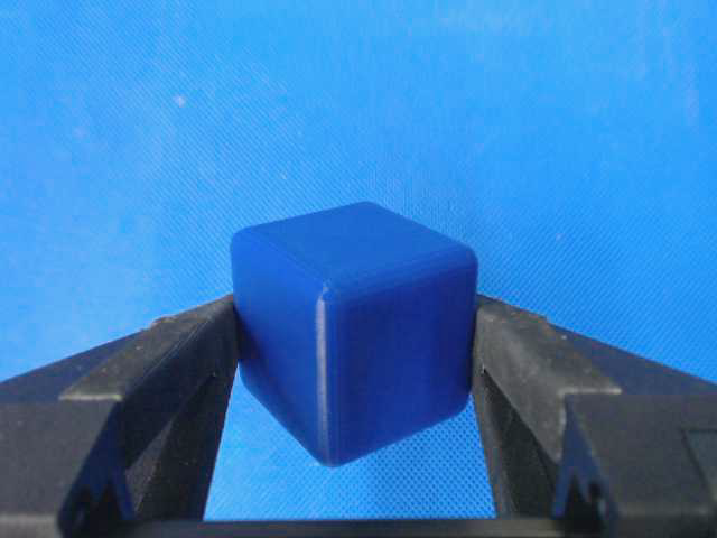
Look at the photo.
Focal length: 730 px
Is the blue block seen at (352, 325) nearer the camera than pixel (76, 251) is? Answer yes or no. Yes.
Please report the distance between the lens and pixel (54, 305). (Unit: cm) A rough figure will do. 22 centimetres.
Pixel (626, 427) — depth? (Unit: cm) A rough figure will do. 8 centimetres.
